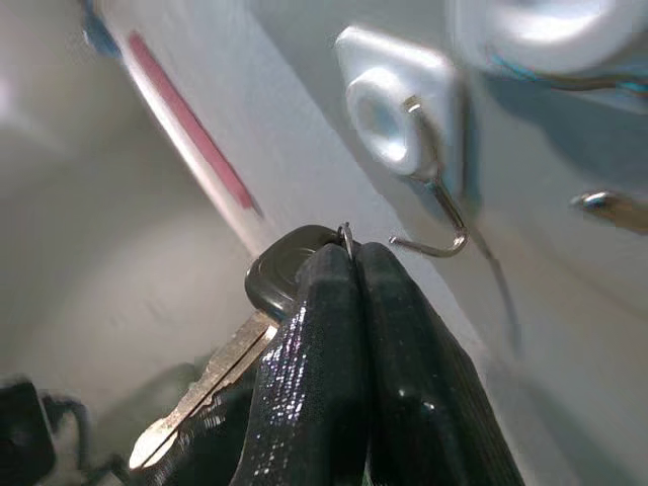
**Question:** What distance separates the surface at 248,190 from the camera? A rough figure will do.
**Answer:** around 55cm

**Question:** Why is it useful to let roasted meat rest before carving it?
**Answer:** Resting helps the meat keep more of its juices when it is cut.

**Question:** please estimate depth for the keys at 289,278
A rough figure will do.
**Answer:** around 11cm

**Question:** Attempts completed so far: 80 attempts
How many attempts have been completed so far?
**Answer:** 80 attempts

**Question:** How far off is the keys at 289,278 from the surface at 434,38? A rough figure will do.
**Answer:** around 7cm

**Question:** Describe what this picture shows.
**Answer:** A close-up view of black gripper fingers with a black-headed key near a metal hook mounted on a pale surface.

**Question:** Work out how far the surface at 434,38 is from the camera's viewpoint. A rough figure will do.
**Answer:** around 8cm

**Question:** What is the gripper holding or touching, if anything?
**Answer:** It is holding a key with a black head by its small metal ring.

